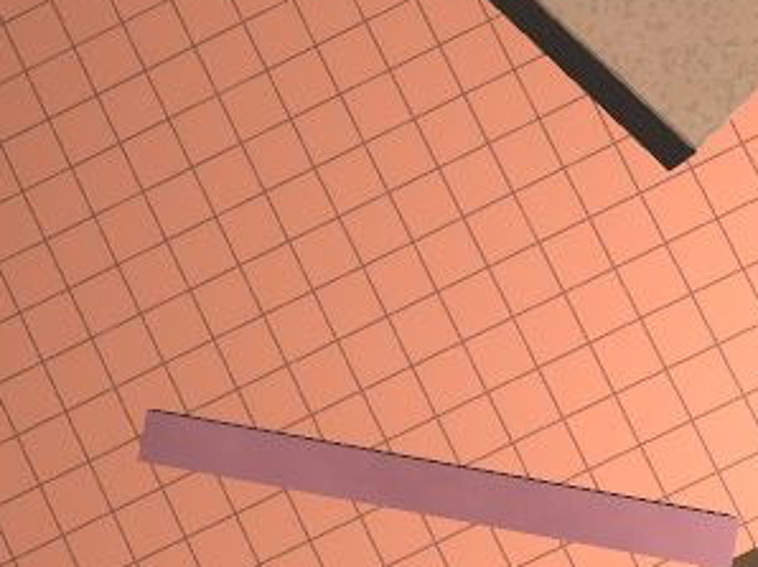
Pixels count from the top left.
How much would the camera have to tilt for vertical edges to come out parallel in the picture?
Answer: 85°
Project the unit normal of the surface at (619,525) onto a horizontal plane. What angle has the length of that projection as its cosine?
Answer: 90°
